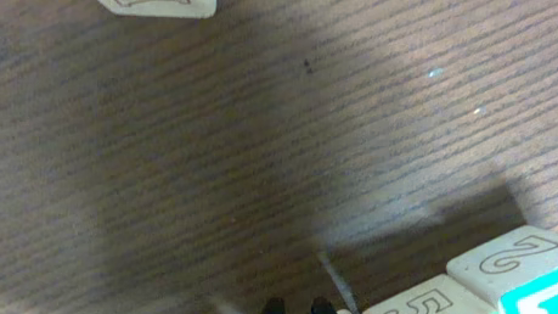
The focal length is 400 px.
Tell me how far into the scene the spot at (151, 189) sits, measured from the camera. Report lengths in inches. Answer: Looks like 4.6 inches.
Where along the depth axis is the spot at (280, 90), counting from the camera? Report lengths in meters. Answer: Looks like 0.118 meters.
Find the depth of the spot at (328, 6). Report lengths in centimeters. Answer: I'd say 11.8 centimeters.
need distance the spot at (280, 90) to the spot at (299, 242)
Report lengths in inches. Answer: I get 1.8 inches.
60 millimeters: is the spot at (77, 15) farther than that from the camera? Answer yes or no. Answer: yes
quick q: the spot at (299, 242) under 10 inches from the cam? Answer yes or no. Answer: yes
